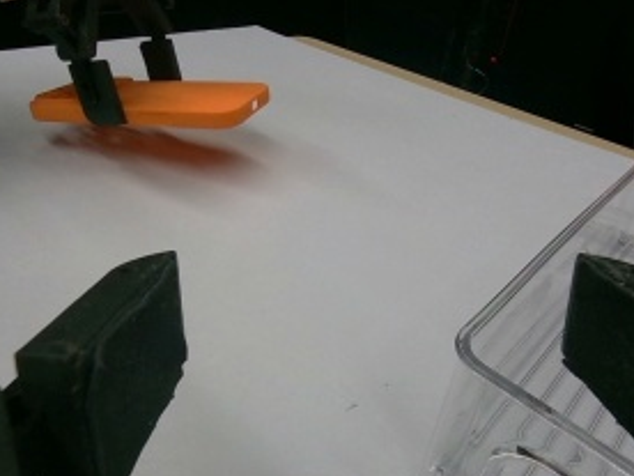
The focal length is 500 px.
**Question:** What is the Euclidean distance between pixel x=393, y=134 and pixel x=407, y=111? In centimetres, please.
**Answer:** 6.3

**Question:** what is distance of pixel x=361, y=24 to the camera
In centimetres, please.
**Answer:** 169.1

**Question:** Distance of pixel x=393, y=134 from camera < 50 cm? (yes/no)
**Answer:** yes

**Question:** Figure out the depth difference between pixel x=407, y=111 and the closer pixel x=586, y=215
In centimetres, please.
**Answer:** 29.5

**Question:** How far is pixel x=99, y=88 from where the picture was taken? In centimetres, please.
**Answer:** 30.2

